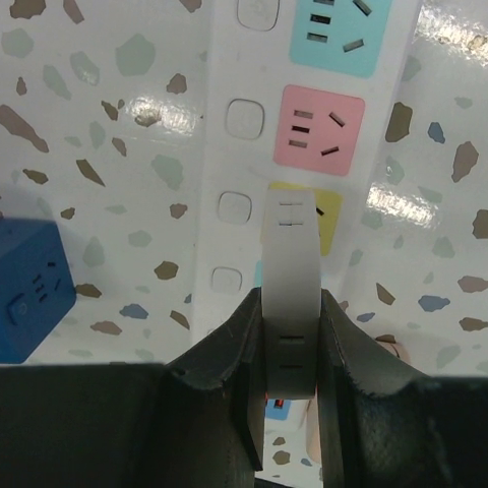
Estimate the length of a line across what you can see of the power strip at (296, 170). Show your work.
Real span ~ 7.5 cm
Endpoints: (203, 164), (371, 175)
Apparent span = sqrt((371 - 203)**2 + (175 - 164)**2) = 168 px
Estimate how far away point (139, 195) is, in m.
0.22
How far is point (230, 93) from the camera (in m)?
0.16
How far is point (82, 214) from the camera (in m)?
0.23
